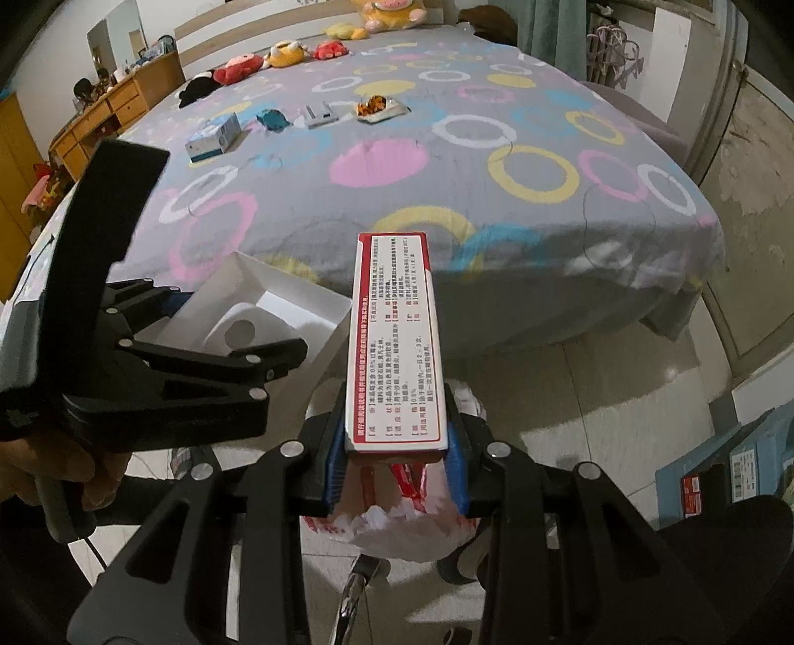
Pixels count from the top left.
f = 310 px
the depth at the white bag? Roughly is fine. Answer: 328 millimeters.
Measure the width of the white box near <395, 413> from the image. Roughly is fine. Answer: 32 millimeters.
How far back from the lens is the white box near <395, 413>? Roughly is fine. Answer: 93 millimeters.
